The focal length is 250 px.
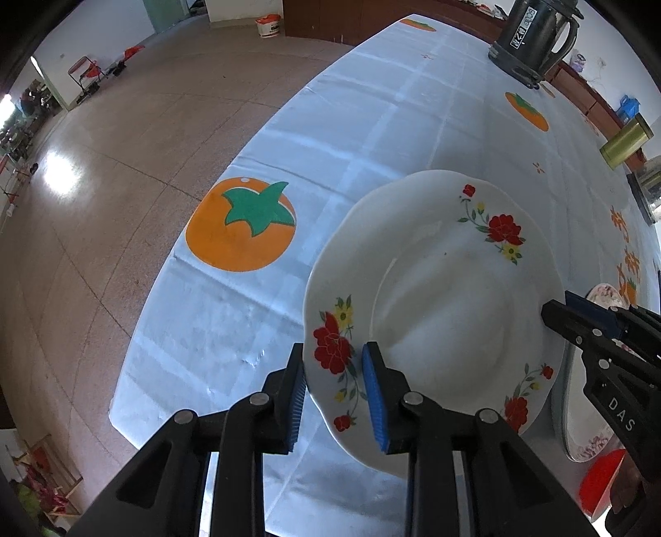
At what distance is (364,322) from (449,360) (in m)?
0.060

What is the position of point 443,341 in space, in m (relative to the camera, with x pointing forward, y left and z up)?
(0.136, -0.064, -0.033)

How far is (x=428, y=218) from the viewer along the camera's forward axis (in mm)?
126

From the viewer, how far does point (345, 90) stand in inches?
8.60

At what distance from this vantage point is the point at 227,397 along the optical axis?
147 millimetres

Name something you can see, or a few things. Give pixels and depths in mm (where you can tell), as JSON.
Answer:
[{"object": "gold-green cylinder", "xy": [625, 140]}, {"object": "worktop", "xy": [364, 123], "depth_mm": 204}]

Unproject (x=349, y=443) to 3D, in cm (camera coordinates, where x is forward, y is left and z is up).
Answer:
(10.3, -0.8, -7.4)

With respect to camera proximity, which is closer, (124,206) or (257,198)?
(257,198)

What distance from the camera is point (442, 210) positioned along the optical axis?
12.6 centimetres

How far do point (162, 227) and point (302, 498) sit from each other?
1307 millimetres

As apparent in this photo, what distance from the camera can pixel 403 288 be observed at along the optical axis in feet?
0.442

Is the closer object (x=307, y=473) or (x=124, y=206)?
(x=307, y=473)

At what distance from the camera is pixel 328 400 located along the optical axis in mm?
104

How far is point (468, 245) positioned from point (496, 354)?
2.86 inches

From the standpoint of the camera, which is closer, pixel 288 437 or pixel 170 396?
pixel 288 437

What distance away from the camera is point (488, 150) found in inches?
8.12

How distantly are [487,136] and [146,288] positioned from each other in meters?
1.306

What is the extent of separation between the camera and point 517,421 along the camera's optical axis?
0.108m
